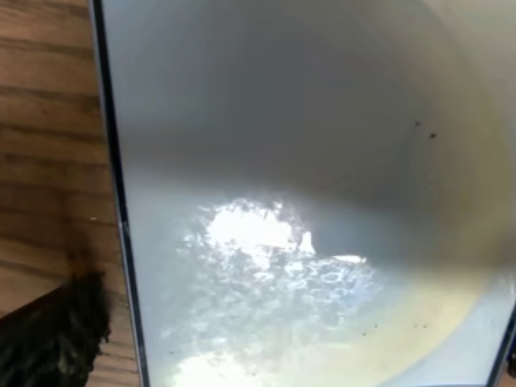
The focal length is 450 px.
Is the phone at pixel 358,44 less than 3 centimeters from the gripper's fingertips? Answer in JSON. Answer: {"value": false}
